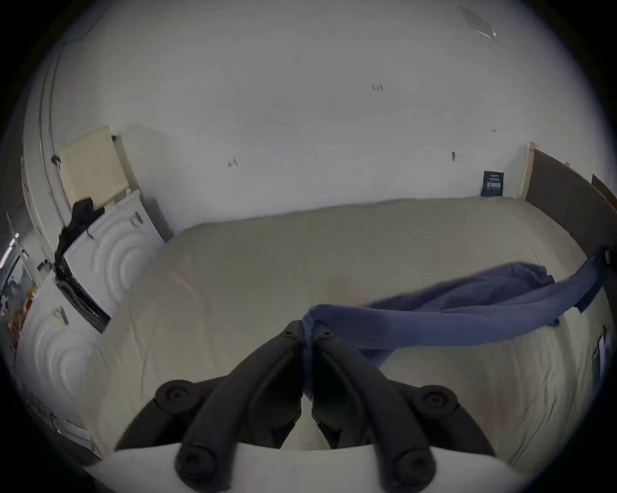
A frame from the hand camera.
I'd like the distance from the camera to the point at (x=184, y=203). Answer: 84.9 cm.
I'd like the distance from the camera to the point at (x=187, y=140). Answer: 62.9 cm.
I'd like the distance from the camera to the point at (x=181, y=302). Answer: 42.9 cm.
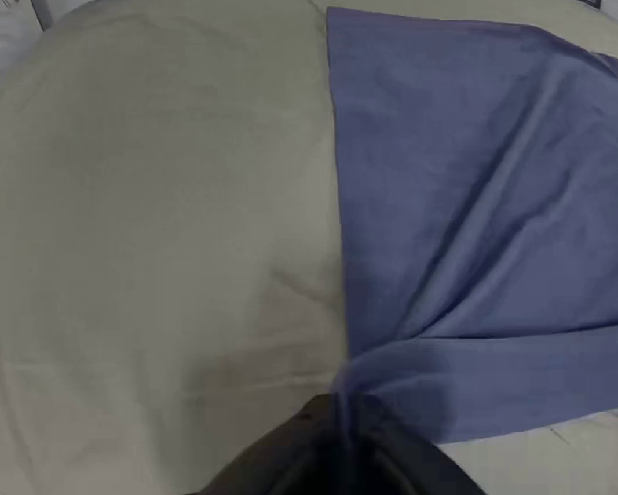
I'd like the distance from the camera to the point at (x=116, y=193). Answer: 20.6 cm.
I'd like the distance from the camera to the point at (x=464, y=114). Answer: 21.9 cm.
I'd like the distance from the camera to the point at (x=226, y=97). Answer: 25.1 cm.
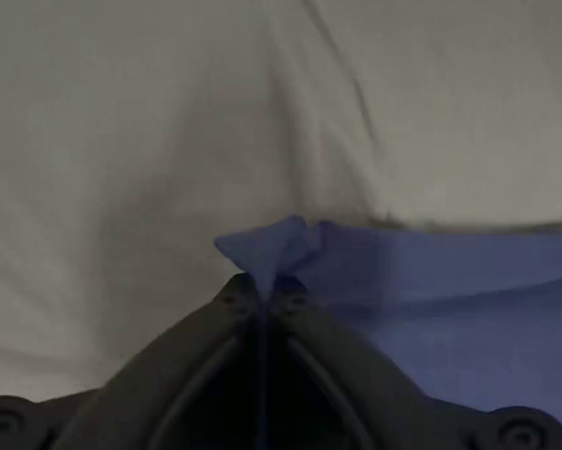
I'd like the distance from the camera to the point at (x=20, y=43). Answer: 15.2 cm.
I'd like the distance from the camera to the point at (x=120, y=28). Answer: 15.8 cm.
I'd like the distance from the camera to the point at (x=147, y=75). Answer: 15.3 cm.
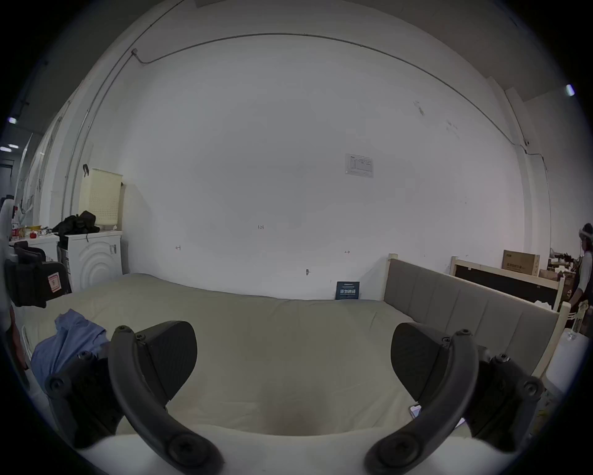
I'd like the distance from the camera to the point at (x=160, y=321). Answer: 57.8 cm.
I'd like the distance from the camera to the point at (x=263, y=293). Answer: 117.7 cm.
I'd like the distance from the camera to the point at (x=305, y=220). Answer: 117.4 cm.
